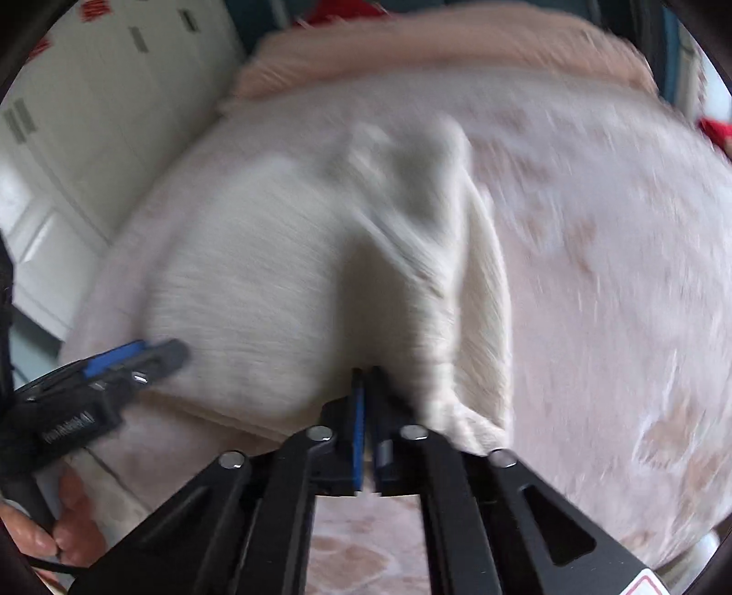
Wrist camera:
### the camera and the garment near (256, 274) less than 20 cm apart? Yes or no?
yes

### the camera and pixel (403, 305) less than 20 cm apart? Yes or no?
yes

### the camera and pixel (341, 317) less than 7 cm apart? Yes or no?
no

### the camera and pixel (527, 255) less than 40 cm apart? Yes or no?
yes

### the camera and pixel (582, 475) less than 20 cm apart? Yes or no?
yes

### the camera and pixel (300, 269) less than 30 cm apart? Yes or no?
yes

